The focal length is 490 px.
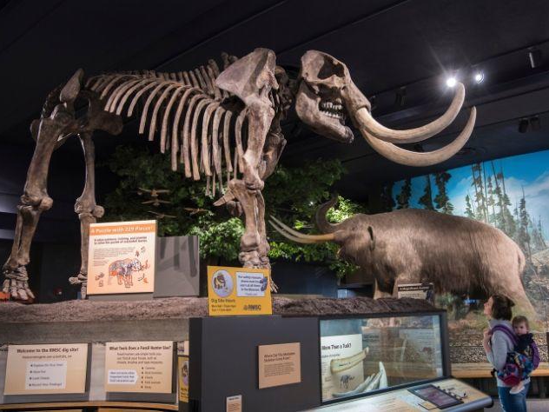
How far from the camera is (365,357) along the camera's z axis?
2.94 metres

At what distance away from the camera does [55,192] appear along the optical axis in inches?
295

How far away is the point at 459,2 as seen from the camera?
14.4ft

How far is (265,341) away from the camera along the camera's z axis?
238cm

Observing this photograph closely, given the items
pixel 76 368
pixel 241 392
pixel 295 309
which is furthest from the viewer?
pixel 76 368

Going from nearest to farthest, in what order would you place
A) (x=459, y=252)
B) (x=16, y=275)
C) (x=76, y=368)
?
(x=76, y=368) → (x=16, y=275) → (x=459, y=252)

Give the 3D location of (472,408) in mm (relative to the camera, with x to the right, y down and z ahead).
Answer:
(1263, 1286, 3131)

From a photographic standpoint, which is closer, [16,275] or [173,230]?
[16,275]

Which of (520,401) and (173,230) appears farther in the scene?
(173,230)

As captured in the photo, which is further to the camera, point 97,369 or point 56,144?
point 56,144

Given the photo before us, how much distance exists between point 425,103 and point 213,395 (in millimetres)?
5195

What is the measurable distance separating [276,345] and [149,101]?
2428 millimetres

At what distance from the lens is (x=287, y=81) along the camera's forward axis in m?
4.31

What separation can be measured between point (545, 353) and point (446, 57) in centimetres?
400

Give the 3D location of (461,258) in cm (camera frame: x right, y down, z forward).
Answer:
(246, 69, 646)

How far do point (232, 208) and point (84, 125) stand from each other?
157 cm

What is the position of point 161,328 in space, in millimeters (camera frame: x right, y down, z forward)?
(-722, 778, 3138)

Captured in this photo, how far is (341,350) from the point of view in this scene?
2808mm

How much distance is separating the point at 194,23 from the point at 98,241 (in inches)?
92.3

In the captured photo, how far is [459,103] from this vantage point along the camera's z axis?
3222mm

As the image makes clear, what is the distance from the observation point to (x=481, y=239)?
6.44 m

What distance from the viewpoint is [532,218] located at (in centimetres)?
754

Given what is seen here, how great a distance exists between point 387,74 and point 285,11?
5.61 feet
